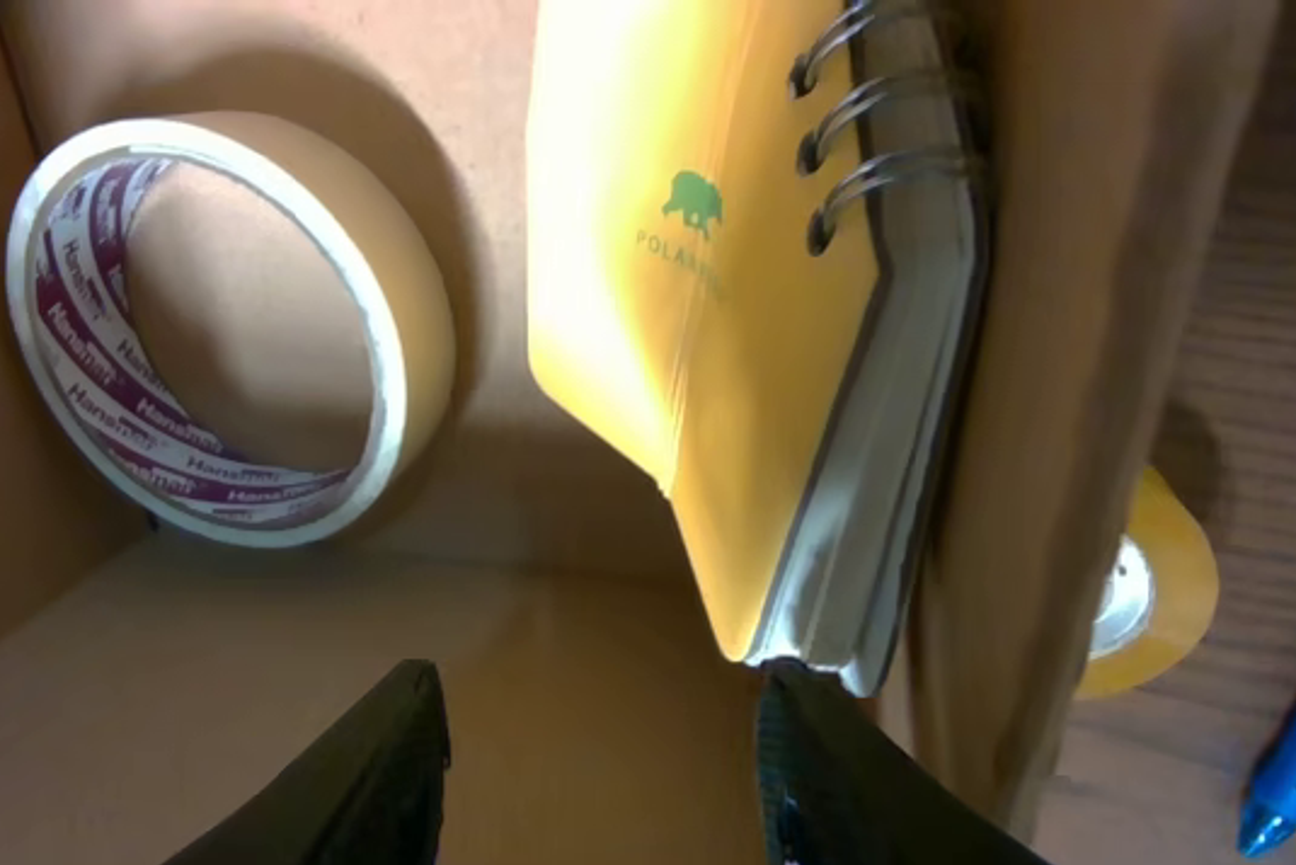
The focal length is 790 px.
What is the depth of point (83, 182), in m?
0.150
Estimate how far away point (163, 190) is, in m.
0.171
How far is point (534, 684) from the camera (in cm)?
16.1
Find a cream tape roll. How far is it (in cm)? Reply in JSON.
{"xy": [243, 500], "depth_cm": 18.2}
